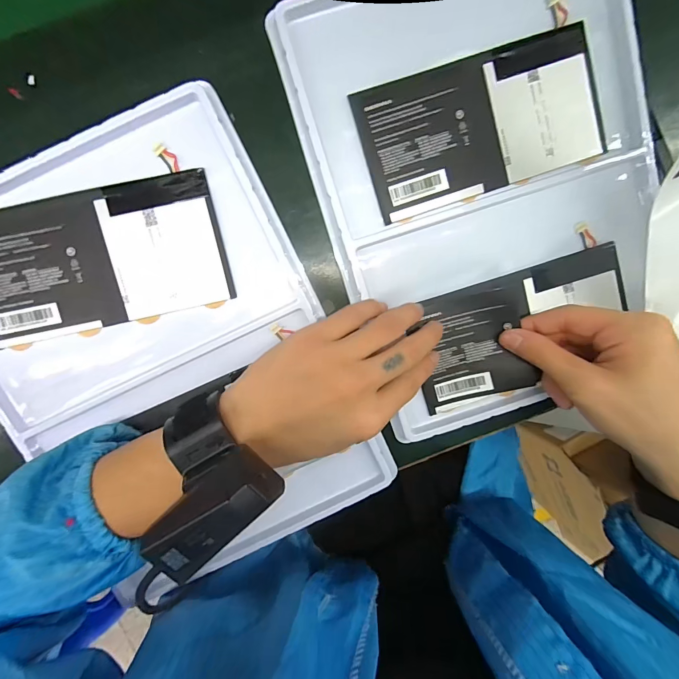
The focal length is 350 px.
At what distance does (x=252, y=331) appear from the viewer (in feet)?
0.851

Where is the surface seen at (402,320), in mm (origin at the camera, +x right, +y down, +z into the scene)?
(42, -13, 234)

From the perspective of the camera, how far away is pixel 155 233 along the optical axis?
0.245 m

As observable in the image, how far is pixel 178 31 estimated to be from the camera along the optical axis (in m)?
0.241

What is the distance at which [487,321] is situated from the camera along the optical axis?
0.266 m

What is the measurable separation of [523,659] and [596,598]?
0.073m

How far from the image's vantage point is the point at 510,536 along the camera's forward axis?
0.269 meters

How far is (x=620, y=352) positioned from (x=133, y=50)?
380mm

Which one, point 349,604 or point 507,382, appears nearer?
point 349,604

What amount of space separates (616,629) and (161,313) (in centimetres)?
35.1

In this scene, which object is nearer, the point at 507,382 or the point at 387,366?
the point at 387,366

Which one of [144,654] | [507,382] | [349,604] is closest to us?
[144,654]

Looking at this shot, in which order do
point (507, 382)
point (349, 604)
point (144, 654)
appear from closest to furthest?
point (144, 654)
point (349, 604)
point (507, 382)

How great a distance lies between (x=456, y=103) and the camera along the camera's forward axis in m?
0.247

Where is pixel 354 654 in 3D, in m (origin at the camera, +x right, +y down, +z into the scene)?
(0.009, 0.181, 0.199)

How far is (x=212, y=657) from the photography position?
0.697 ft

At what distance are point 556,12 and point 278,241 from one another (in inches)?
9.96

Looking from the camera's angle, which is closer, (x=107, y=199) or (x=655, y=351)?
(x=655, y=351)

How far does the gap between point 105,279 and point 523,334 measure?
0.991ft

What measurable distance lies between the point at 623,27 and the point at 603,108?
0.158 feet

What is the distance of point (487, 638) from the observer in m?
0.203

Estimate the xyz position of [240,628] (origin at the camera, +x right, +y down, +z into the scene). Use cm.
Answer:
(-6.7, 19.8, 23.8)

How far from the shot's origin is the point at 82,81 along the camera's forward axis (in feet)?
0.801
